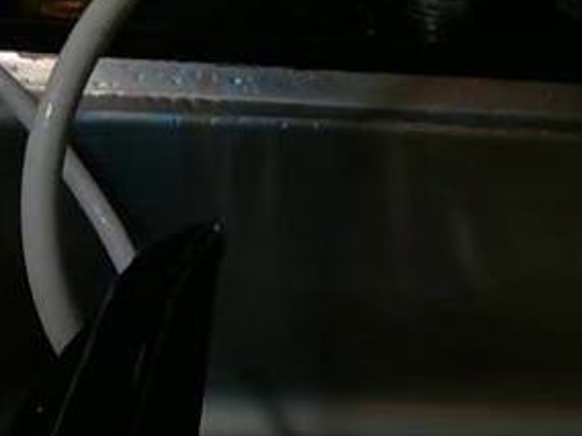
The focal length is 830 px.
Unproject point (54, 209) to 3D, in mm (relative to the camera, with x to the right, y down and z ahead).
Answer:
(-70, -3, 253)

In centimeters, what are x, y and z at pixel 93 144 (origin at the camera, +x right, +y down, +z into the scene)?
(-9.3, -3.6, 39.7)

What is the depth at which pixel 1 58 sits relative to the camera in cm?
39.7

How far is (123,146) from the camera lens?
39.8 centimetres

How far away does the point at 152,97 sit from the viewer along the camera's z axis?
39.3 centimetres

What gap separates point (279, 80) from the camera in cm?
40.1

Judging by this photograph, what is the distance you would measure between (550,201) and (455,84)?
7.7 centimetres

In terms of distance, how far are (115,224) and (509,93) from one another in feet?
0.653

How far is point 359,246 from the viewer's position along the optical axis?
0.431m

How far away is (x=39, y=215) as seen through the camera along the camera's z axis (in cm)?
25.0

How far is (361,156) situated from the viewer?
1.320ft

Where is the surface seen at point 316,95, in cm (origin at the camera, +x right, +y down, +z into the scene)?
(1.3, -6.0, 39.9)

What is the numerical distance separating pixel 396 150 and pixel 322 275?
0.083 meters

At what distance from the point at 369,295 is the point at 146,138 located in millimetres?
147

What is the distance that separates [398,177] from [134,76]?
13.7 cm

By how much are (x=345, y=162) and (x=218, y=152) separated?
6.2cm

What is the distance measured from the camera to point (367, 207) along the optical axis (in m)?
0.417

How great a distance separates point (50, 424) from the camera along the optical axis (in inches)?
2.84
